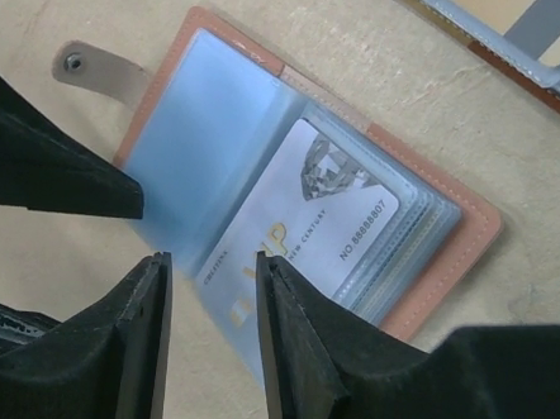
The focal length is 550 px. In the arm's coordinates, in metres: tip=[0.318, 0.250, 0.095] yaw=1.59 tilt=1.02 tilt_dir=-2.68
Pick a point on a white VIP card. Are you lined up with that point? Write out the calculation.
White VIP card: pixel (317, 209)
Spot straight below the gripper: (313, 229)
Offset right in the image ~ 0.001 m
Offset up in the image ~ 0.007 m
Image right, in the arm's axes = (cos(yaw), sin(yaw)) = (cos(1.59), sin(1.59)) = (-0.019, 1.000)
Image up, in the arm's axes = (-sin(yaw), cos(yaw)) = (-1.000, -0.019)
Move = offset right * image right + offset up * image up = 0.001 * (-0.019, 1.000) + 0.007 * (-1.000, -0.019) = (-0.007, 0.001) m
Target = tip + move = (0.318, 0.250) + (-0.007, 0.001) = (0.311, 0.251) m
Length of the move = sqrt((-0.007)**2 + 0.001**2) = 0.007 m
Lined up (within 0.02 m)? 0.007 < 0.02, so yes
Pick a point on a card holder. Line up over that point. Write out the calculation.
Card holder: pixel (232, 117)
Spot straight below the gripper: (313, 229)
Offset right in the image ~ -0.042 m
Offset up in the image ~ 0.045 m
Image right, in the arm's axes = (cos(yaw), sin(yaw)) = (cos(1.59), sin(1.59)) = (-0.019, 1.000)
Image up, in the arm's axes = (-sin(yaw), cos(yaw)) = (-1.000, -0.019)
Move = offset right * image right + offset up * image up = -0.042 * (-0.019, 1.000) + 0.045 * (-1.000, -0.019) = (-0.044, -0.043) m
Target = tip + move = (0.318, 0.250) + (-0.044, -0.043) = (0.274, 0.207) m
Length of the move = sqrt((-0.044)**2 + (-0.043)**2) = 0.062 m
Lined up already (within 0.02 m)? 0.062 >= 0.02, so no
